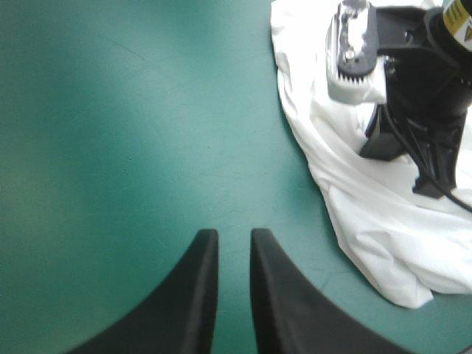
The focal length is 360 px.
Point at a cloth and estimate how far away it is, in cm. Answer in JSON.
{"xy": [407, 240], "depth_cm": 34.8}
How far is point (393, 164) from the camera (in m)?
0.378
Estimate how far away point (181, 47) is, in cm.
45.3
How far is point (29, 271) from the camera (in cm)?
36.2
